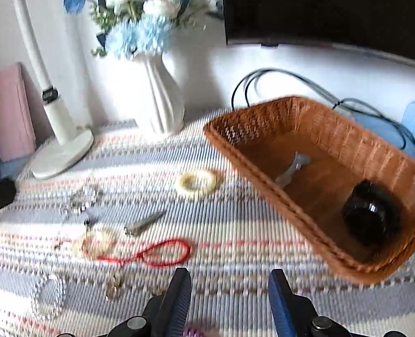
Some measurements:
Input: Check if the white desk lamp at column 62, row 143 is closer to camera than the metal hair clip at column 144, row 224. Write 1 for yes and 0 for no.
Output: 0
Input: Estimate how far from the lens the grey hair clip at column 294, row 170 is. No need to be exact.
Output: about 0.30 m
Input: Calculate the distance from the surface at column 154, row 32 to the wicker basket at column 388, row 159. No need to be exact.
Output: about 0.36 m
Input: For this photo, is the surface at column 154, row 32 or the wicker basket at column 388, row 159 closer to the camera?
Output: the wicker basket at column 388, row 159
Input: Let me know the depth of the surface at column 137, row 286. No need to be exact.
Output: about 0.24 m
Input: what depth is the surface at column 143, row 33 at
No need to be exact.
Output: about 0.33 m
